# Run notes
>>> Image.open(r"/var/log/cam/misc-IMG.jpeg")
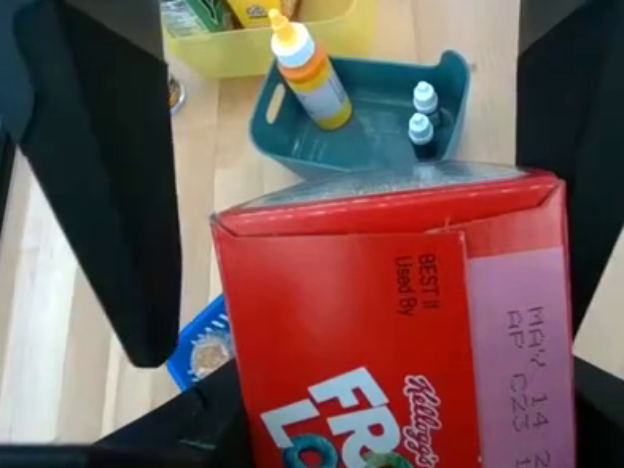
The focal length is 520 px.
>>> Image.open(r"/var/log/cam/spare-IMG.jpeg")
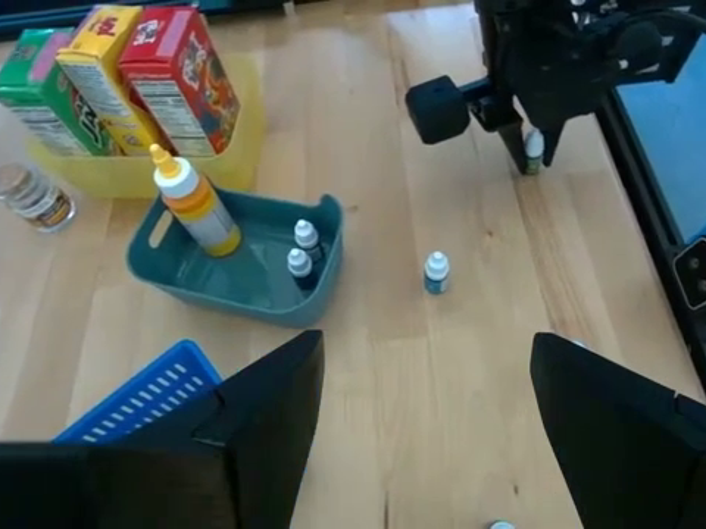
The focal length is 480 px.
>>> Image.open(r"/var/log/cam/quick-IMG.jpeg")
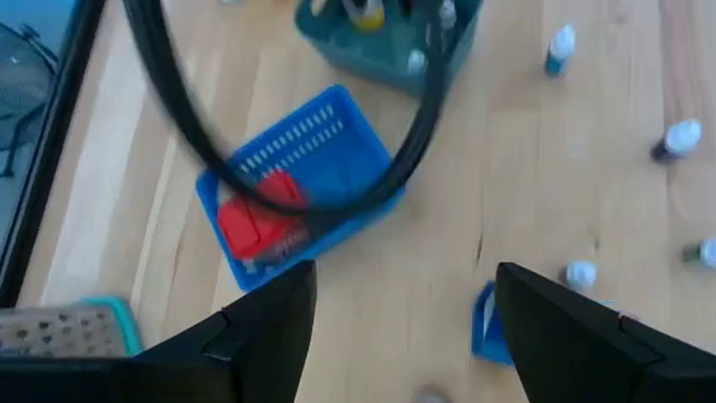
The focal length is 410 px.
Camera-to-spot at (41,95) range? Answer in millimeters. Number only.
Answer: 1568
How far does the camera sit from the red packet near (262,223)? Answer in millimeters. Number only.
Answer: 299
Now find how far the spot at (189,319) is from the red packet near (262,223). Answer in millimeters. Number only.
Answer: 160
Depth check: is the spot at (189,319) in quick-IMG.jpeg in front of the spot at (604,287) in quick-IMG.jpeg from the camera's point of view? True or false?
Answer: False.
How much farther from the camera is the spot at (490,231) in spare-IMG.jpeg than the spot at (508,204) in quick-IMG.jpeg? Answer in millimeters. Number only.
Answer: 64
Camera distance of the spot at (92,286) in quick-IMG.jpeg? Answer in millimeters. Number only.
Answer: 428
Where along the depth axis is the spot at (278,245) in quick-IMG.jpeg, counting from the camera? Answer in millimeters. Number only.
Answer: 311
